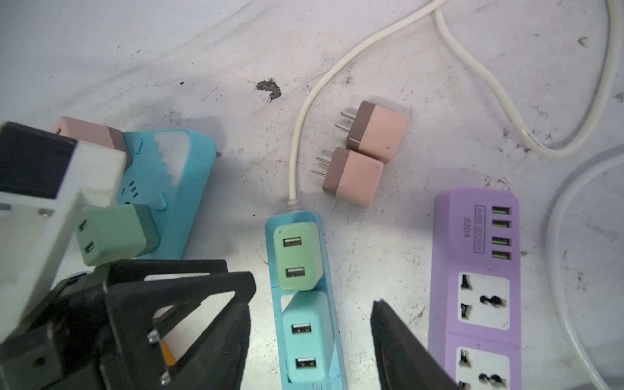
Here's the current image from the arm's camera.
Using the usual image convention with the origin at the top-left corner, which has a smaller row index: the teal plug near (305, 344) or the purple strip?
the purple strip
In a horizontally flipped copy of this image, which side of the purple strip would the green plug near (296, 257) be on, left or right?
right
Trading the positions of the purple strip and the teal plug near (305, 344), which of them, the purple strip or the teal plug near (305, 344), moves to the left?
the purple strip
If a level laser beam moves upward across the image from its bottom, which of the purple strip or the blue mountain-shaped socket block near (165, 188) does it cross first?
the purple strip
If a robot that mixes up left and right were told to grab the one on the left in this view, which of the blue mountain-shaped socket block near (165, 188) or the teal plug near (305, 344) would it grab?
the teal plug
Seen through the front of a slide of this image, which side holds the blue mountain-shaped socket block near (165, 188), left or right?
left
